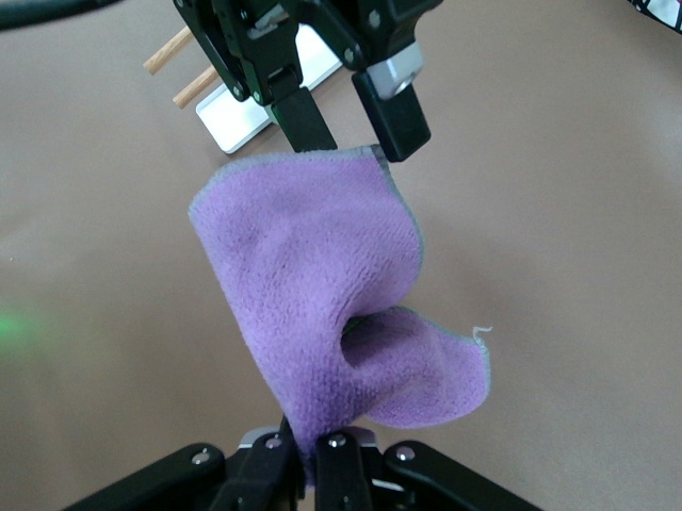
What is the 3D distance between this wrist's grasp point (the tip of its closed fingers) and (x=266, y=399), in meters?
0.317

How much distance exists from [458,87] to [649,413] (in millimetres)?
395

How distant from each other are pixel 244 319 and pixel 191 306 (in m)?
0.401

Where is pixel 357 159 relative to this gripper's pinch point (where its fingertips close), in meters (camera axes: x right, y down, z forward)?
(0.016, -0.100, 0.004)

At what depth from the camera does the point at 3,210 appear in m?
0.659

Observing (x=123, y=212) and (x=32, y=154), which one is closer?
(x=123, y=212)

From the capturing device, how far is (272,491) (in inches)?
3.56

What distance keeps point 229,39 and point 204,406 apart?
1.308 ft

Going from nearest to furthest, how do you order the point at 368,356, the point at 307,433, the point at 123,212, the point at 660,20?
the point at 307,433 → the point at 368,356 → the point at 660,20 → the point at 123,212

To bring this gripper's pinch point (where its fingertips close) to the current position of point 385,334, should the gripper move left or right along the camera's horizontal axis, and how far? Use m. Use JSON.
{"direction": "right", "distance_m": 0.027}

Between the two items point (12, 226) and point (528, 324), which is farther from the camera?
point (12, 226)

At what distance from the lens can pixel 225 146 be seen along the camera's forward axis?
563 mm

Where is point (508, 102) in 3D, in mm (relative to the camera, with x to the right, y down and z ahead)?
(192, -180, 477)

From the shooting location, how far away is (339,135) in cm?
52.7

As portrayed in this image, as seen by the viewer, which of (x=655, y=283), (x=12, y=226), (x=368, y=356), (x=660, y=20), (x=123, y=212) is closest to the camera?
(x=368, y=356)

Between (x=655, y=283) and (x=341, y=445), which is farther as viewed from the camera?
(x=655, y=283)

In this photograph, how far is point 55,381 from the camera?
1.763 feet

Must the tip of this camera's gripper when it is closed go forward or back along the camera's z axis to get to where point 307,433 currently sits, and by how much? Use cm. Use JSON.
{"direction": "back", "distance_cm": 3.7}

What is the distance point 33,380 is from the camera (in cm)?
54.8

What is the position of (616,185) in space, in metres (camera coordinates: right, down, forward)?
(0.281, -0.074, 0.421)

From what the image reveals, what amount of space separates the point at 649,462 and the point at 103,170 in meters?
0.751

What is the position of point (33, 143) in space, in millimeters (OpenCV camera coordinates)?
(-522, -192, 687)

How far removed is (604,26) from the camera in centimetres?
47.1

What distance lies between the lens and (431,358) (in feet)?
0.518

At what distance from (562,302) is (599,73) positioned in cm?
26.6

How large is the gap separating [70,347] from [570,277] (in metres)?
0.616

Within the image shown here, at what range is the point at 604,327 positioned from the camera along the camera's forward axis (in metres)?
0.390
